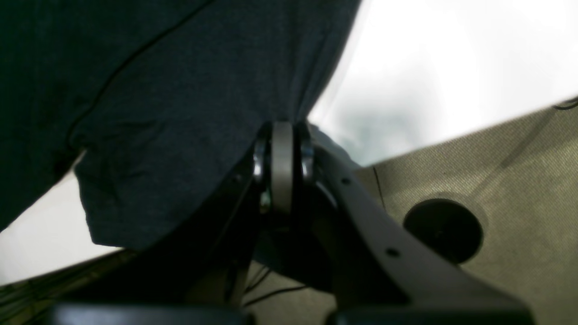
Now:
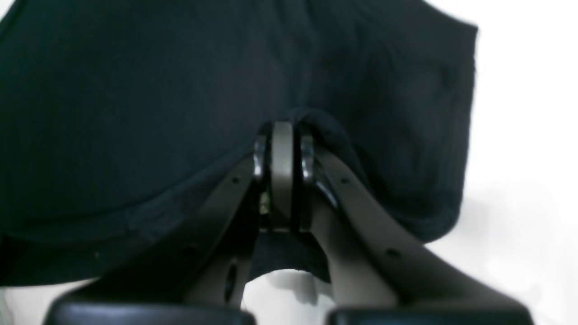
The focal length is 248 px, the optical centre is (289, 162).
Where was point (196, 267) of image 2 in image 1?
on the gripper
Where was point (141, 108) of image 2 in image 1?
out of view
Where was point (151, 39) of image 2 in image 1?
out of view
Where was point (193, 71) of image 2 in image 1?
out of view
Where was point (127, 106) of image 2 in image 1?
out of view
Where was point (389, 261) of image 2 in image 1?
on the gripper
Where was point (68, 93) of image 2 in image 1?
out of view
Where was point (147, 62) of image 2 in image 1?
out of view
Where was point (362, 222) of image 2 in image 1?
on the gripper
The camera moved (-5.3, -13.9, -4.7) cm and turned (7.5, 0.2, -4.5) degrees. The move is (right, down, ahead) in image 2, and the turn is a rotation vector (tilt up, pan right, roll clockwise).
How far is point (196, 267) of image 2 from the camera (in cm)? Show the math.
In image 1: it moves with the camera, so can't triangulate
Depth by eye: about 5.2 cm
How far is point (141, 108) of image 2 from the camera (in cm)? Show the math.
In image 1: out of view, so can't triangulate
Depth by eye: about 18.6 cm
